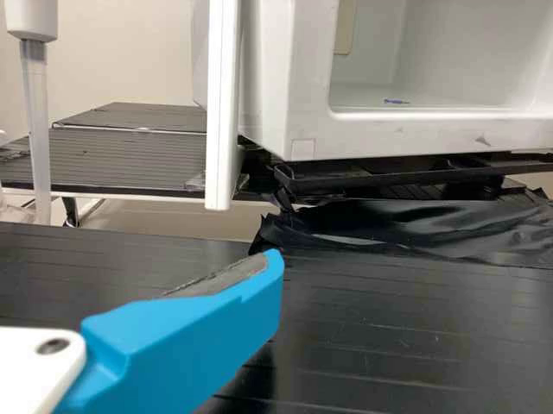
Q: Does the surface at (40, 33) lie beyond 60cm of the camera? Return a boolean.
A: False
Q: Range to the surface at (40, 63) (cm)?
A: 29.6cm.
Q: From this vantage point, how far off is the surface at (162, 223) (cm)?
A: 34.2cm.
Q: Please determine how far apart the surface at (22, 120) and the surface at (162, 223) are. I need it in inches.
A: 35.9in.
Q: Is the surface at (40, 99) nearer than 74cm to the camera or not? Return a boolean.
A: True
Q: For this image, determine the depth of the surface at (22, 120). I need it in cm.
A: 102.0cm.
